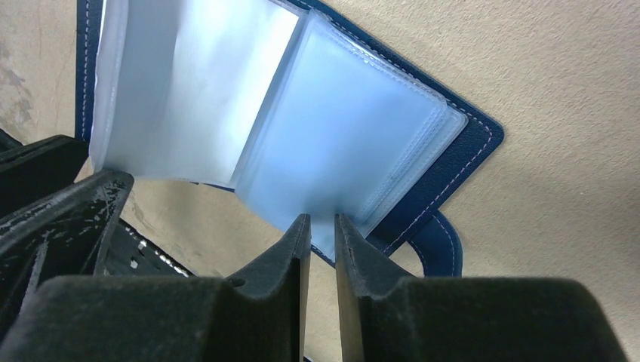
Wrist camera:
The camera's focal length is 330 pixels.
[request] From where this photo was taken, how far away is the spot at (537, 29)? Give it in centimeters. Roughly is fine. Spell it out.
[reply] Ten centimetres
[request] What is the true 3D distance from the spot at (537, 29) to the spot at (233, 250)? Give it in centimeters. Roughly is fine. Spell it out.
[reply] Nineteen centimetres
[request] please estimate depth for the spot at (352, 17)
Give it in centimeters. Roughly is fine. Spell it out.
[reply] Twelve centimetres
